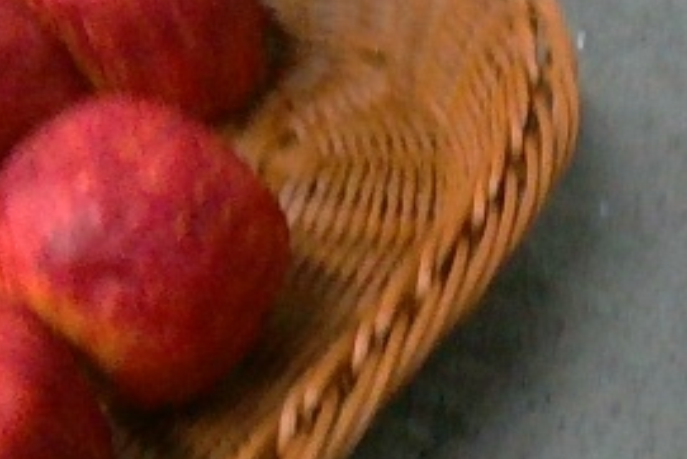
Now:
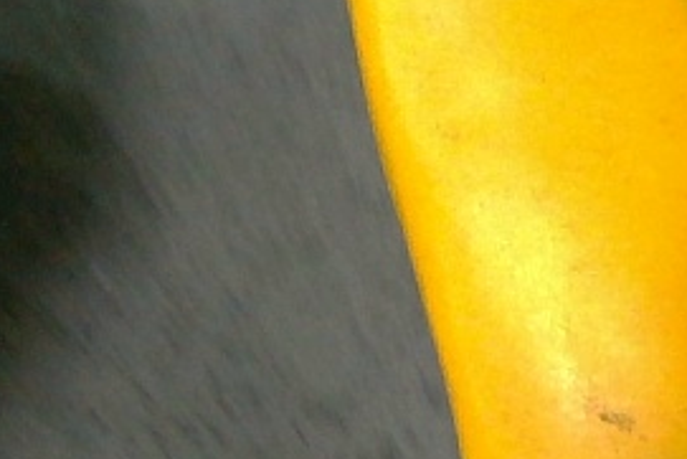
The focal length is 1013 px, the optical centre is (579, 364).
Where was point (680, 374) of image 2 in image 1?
out of view
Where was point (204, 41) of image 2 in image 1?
[652, 133]
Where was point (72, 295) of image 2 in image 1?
[601, 292]
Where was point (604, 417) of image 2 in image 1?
out of view
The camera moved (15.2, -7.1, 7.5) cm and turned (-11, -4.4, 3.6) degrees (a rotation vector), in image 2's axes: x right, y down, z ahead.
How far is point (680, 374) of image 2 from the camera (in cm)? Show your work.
Match in image 1: out of view, so can't triangulate
Estimated depth ≈ 7.0 cm
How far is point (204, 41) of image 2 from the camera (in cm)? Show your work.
Match in image 1: (652, 133)
Lens distortion: small
With the camera's turn undone = (652, 133) rotated by (11, 4.4, -3.6) degrees = (716, -94)
Disparity in x = 716 − 204 = 512 px
Pixels from centre = 716 − 579 = 137 px
Depth = (focal length × move right − pixels from centre × move ahead) ÷ disparity = (1013 × 15.2 − 137 × 7.5) ÷ 512 = (15397.6 − 1027.5) ÷ 512 = 14370.1 ÷ 512 = 28.1 cm
